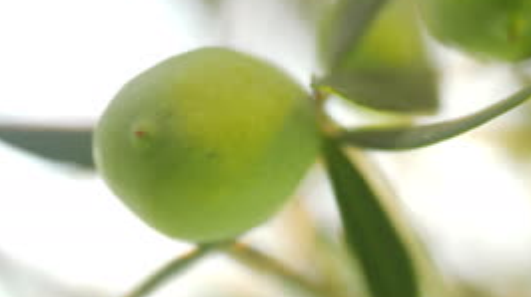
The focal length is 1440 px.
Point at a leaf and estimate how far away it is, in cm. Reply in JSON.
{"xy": [464, 122], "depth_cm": 11.7}
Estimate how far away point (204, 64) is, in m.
0.125
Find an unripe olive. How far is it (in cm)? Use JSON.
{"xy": [206, 144], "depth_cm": 12.2}
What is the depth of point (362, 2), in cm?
13.6
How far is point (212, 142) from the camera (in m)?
0.122
